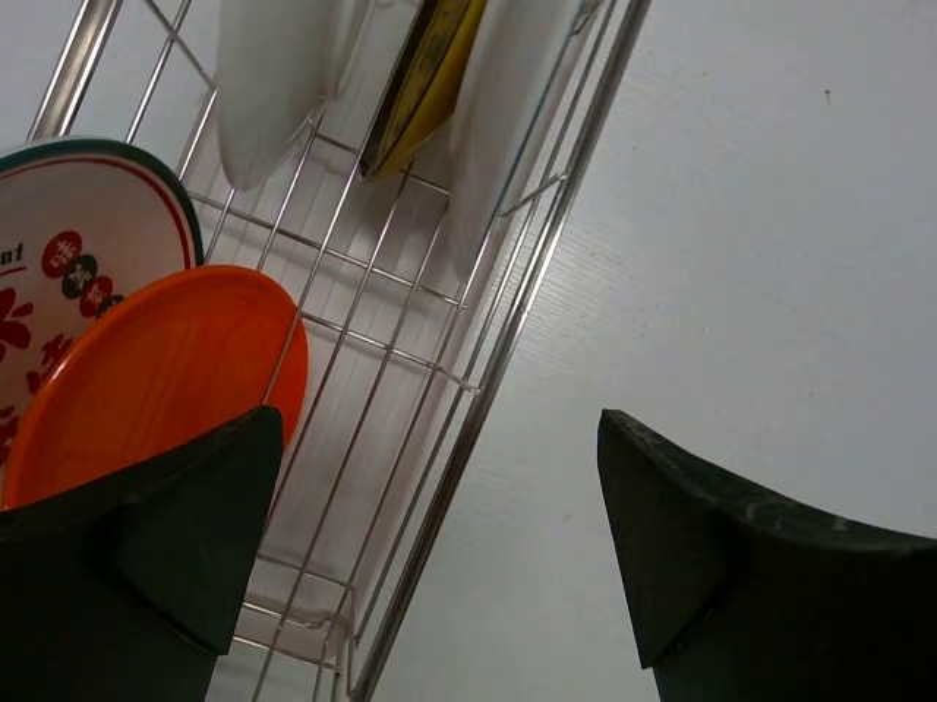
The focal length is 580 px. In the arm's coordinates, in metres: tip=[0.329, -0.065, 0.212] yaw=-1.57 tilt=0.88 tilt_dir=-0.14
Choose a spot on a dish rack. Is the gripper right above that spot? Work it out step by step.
Dish rack: at (412, 342)
Going straight down, the gripper lands at: (394, 380)
Gap right in the picture ≈ 0.010 m
Gap up in the picture ≈ 0.022 m
Picture right, in the arm's axes = (cos(yaw), sin(yaw)) = (cos(-1.57), sin(-1.57)) = (0.001, -1.000)
Picture up, in the arm's axes = (-sin(yaw), cos(yaw)) = (1.000, 0.001)
Move = gap right × picture right + gap up × picture up = 0.010 × (0.001, -1.000) + 0.022 × (1.000, 0.001) = (0.022, -0.010) m
Goal = tip + move = (0.329, -0.065) + (0.022, -0.010) = (0.351, -0.075) m
Distance to move = √(0.022² + (-0.010)²) = 0.024 m
Lined up (within 0.02 m)? 0.024 ≥ 0.02, so no
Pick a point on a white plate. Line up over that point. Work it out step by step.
White plate: at (529, 44)
Going straight down, the gripper lands at: (394, 380)
Gap right in the picture ≈ 0.020 m
Gap up in the picture ≈ 0.092 m
Picture right, in the arm's axes = (cos(yaw), sin(yaw)) = (cos(-1.57), sin(-1.57)) = (0.001, -1.000)
Picture up, in the arm's axes = (-sin(yaw), cos(yaw)) = (1.000, 0.001)
Move = gap right × picture right + gap up × picture up = 0.020 × (0.001, -1.000) + 0.092 × (1.000, 0.001) = (0.092, -0.020) m
Goal = tip + move = (0.329, -0.065) + (0.092, -0.020) = (0.421, -0.085) m
Distance to move = √(0.092² + (-0.020)²) = 0.094 m
Lined up before the move (within 0.02 m)? 0.094 ≥ 0.02, so no
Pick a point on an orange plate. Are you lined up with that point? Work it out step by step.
Orange plate: at (180, 359)
Going straight down, the gripper lands at: (394, 380)
Gap right in the picture ≈ -0.093 m
Gap up in the picture ≈ 0.014 m
Picture right, in the arm's axes = (cos(yaw), sin(yaw)) = (cos(-1.57), sin(-1.57)) = (0.001, -1.000)
Picture up, in the arm's axes = (-sin(yaw), cos(yaw)) = (1.000, 0.001)
Move = gap right × picture right + gap up × picture up = -0.093 × (0.001, -1.000) + 0.014 × (1.000, 0.001) = (0.014, 0.093) m
Goal = tip + move = (0.329, -0.065) + (0.014, 0.093) = (0.343, 0.028) m
Distance to move = √(0.014² + 0.093²) = 0.094 m
Lined up (within 0.02 m)? 0.094 ≥ 0.02, so no
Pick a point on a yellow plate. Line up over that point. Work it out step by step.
Yellow plate: at (441, 65)
Going straight down, the gripper lands at: (394, 380)
Gap right in the picture ≈ 0.006 m
Gap up in the picture ≈ 0.111 m
Picture right, in the arm's axes = (cos(yaw), sin(yaw)) = (cos(-1.57), sin(-1.57)) = (0.001, -1.000)
Picture up, in the arm's axes = (-sin(yaw), cos(yaw)) = (1.000, 0.001)
Move = gap right × picture right + gap up × picture up = 0.006 × (0.001, -1.000) + 0.111 × (1.000, 0.001) = (0.111, -0.006) m
Goal = tip + move = (0.329, -0.065) + (0.111, -0.006) = (0.440, -0.071) m
Distance to move = √(0.111² + (-0.006)²) = 0.111 m
Lined up before the move (within 0.02 m)? 0.111 ≥ 0.02, so no
